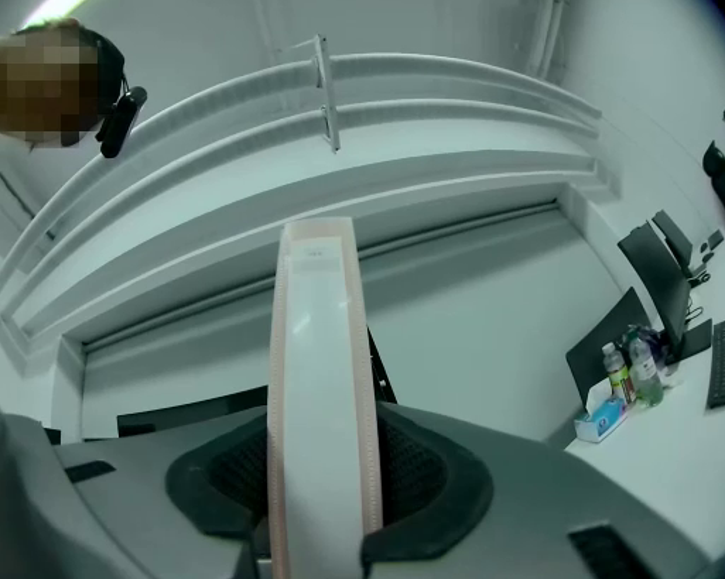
When you look at this picture and think about how far things are from the camera, which would you say is nearer, the spot at pixel column 199, row 411 or the spot at pixel column 142, row 325? Tell me briefly.
=> It looks like the spot at pixel column 199, row 411 is nearer.
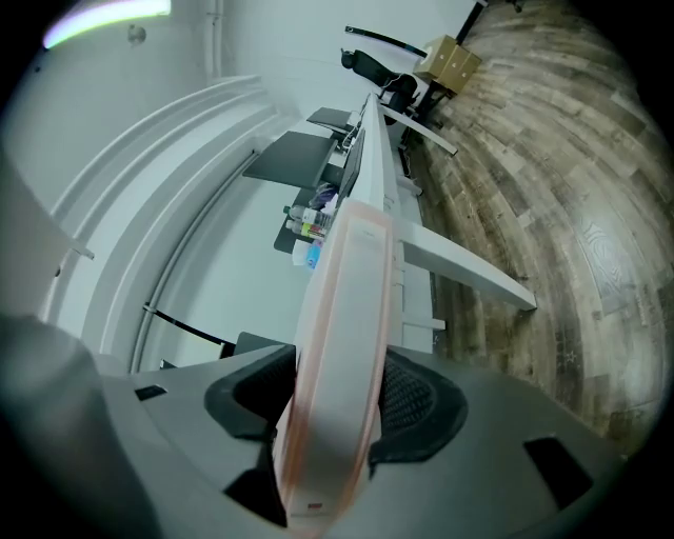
When you look at this picture and think about how far things are from the camera, which would you say is nearer, the spot at pixel column 282, row 204 or the spot at pixel column 304, row 213? Tell me briefly.
=> It looks like the spot at pixel column 304, row 213 is nearer.
